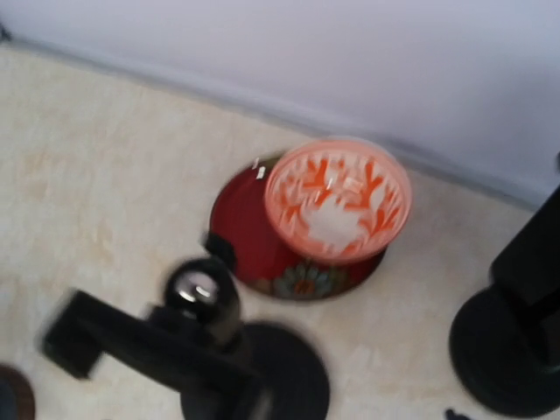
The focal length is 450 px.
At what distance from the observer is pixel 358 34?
0.396 m

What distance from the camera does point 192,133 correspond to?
0.488 m

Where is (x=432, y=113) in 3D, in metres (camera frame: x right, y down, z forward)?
(0.156, -0.096, 0.424)

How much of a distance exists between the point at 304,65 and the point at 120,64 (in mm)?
283

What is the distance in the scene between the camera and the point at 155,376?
0.136 m

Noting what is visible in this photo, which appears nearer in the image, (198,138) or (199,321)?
(199,321)

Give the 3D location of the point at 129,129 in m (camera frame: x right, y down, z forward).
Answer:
(-0.168, -0.094, 0.498)

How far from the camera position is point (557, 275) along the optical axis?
19.7 cm

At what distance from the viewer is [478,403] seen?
0.312 metres

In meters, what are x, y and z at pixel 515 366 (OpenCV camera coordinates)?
(0.188, 0.122, 0.313)

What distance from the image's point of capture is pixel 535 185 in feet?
1.385

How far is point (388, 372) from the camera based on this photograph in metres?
0.332

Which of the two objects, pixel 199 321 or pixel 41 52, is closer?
pixel 199 321

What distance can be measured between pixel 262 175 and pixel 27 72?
41.5 centimetres

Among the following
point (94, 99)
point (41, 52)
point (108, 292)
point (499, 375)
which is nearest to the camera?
point (499, 375)

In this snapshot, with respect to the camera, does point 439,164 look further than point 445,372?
Yes

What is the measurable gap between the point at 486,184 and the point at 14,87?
2.025ft

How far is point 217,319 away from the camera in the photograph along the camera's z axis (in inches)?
5.89

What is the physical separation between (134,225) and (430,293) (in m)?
0.280

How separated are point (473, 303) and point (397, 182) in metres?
0.120

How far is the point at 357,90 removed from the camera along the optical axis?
0.448 meters

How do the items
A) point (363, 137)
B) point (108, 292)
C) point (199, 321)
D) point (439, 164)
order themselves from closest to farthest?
point (199, 321)
point (108, 292)
point (439, 164)
point (363, 137)

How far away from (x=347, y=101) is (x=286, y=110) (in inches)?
3.07
